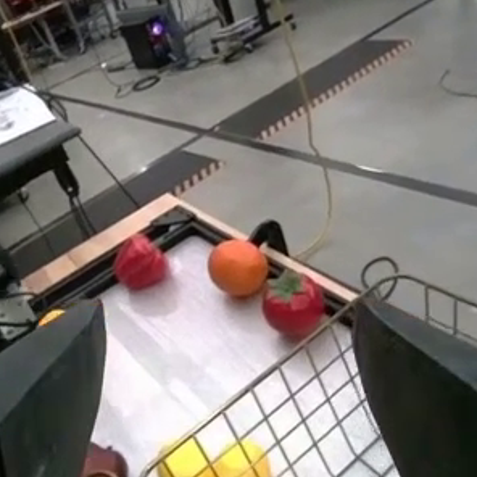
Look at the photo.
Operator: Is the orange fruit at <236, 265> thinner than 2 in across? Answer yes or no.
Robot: No
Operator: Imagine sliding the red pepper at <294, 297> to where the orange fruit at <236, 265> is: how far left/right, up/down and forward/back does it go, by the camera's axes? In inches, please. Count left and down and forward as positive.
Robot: [2.2, -1.2, 3.5]
